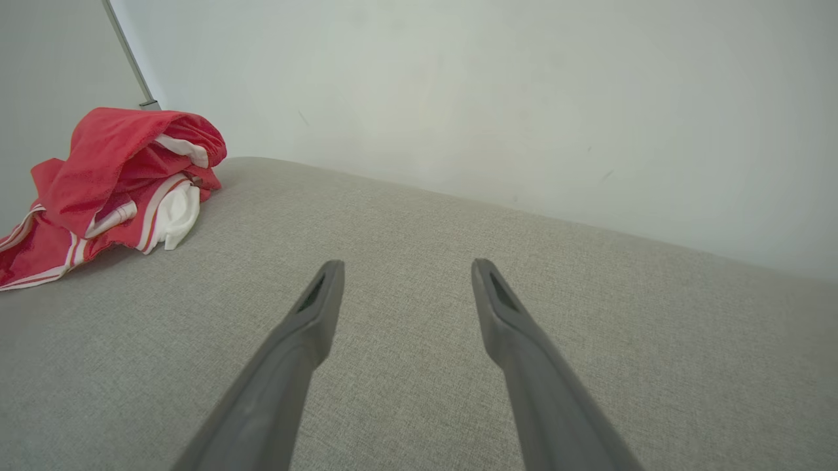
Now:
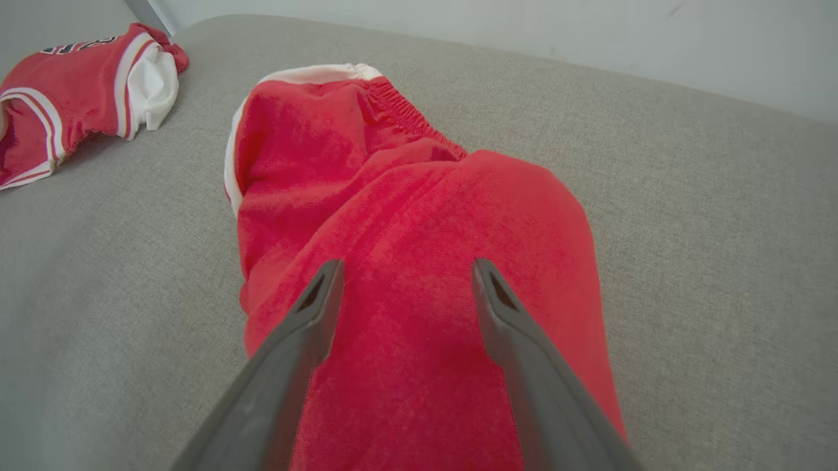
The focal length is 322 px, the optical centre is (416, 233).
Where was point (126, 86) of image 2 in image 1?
[156, 208]
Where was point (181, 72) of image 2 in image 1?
[202, 202]
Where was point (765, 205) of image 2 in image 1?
[696, 333]
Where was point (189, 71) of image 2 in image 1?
[210, 202]
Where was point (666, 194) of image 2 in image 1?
[614, 324]
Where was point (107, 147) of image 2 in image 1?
[121, 260]
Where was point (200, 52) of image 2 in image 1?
[222, 185]
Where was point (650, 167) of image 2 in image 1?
[599, 301]
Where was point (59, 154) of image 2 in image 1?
[76, 261]
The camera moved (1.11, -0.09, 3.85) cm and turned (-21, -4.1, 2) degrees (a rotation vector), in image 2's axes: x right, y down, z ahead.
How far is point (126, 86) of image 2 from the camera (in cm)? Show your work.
In image 1: (156, 208)
Lens distortion: too large to triangulate
Depth by eye ~ 27.7 cm
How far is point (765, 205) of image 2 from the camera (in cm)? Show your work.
In image 1: (696, 333)
Lens distortion: too large to triangulate
Depth by eye ~ 18.1 cm
